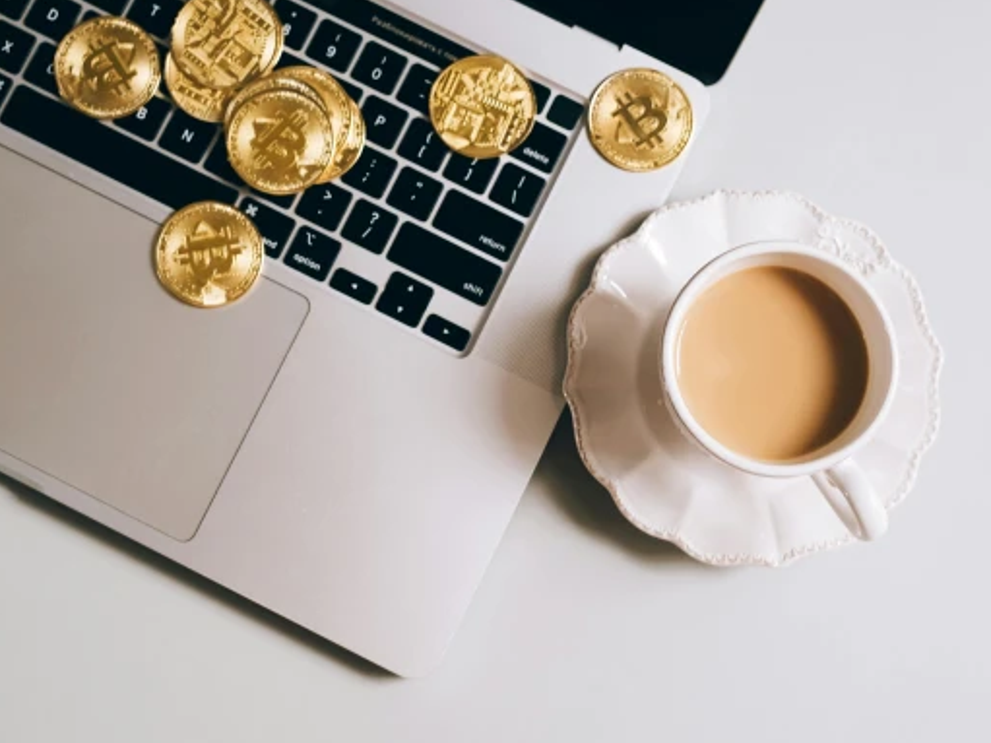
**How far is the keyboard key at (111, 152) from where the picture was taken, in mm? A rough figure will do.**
525 mm

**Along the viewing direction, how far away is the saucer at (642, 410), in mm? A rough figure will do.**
514 mm

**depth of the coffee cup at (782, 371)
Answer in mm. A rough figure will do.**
493 mm

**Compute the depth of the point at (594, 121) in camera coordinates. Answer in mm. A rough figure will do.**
522 mm

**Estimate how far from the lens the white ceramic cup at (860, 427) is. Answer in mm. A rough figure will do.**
472 mm

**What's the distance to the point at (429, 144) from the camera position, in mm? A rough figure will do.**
523 mm

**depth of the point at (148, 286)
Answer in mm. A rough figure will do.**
520 mm

